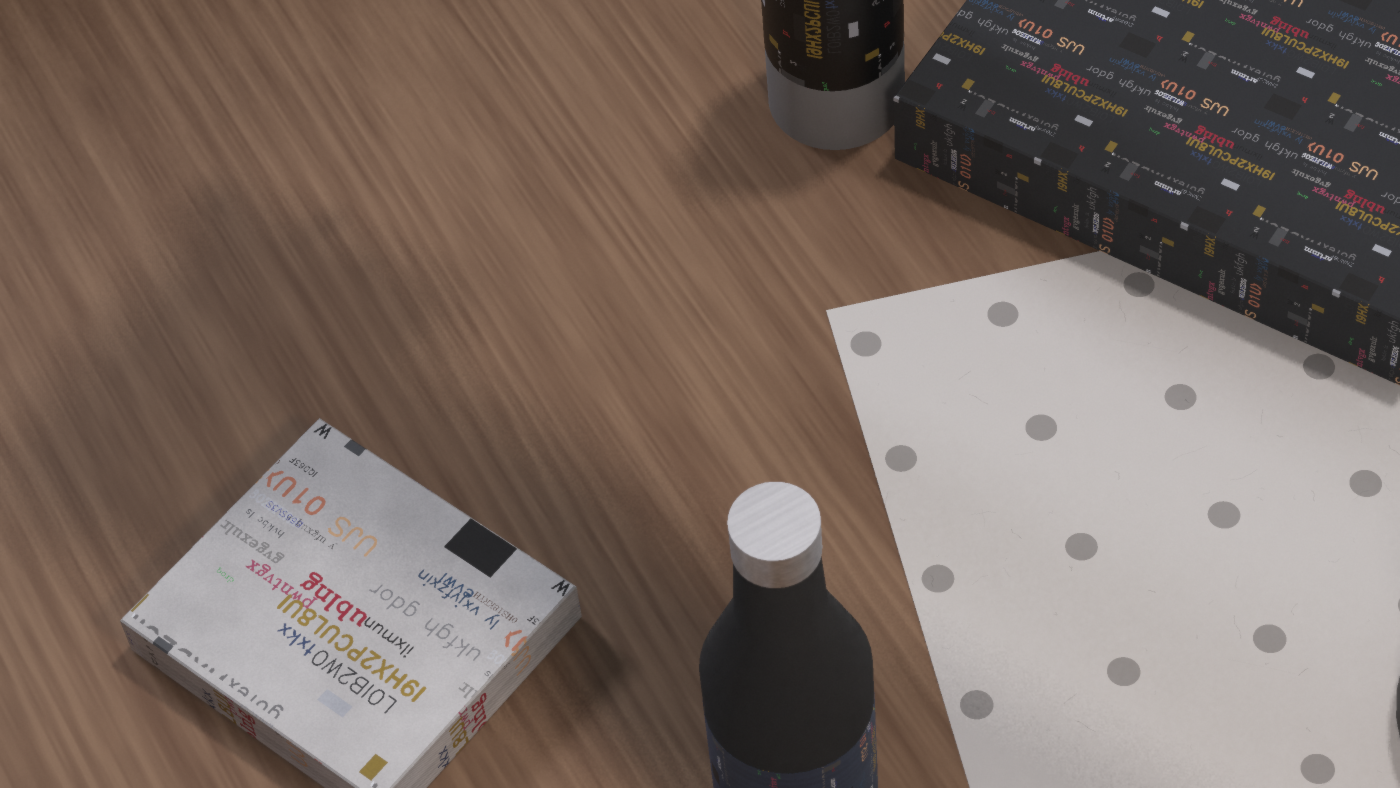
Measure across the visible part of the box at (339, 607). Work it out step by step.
True span ≈ 13.8 cm
Edges: (218, 521), (490, 715)
Span in pixels = sqrt((490 - 218)^2 + (715 - 521)^2) = 334 px
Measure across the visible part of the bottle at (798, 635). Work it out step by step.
True span ≈ 5.4 cm
Edges: (705, 639), (864, 633)
Span in pixels = sqrt((864 - 705)^2 + (639 - 633)^2) = 159 px
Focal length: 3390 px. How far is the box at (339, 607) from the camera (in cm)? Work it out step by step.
Distance = focal length * true span / span in pixels = 3390 * 13.8 / 334 = 140.1 cm
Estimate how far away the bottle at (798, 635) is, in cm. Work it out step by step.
Distance = focal length * true span / span in pixels = 3390 * 5.4 / 159 = 115.1 cm
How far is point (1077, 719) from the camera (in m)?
1.30
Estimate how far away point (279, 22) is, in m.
1.53
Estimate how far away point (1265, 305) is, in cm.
139.0
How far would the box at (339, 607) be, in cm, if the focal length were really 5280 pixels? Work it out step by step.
Distance = focal length * true span / span in pixels = 5280 * 13.8 / 334 = 218.2 cm
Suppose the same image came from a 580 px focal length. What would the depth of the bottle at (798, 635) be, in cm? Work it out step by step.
Distance = focal length * true span / span in pixels = 580 * 5.4 / 159 = 19.7 cm
